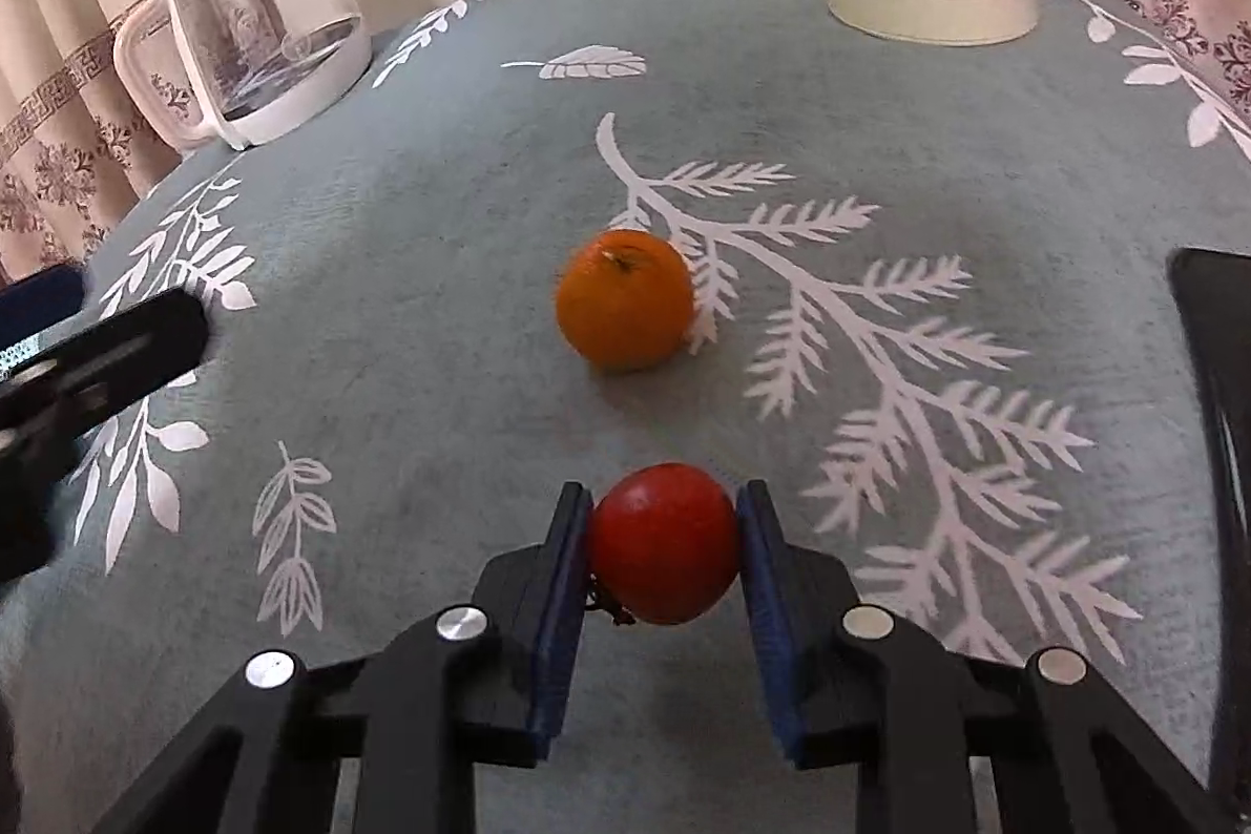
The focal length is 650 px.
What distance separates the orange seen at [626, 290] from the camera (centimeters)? Depth: 16.9 centimeters.
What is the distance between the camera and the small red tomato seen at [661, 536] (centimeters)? Its depth is about 10.4 centimeters.
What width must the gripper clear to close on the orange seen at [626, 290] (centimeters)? It's about 3.7 centimeters across.
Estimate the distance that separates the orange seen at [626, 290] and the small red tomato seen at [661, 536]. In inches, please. ~3.1 inches
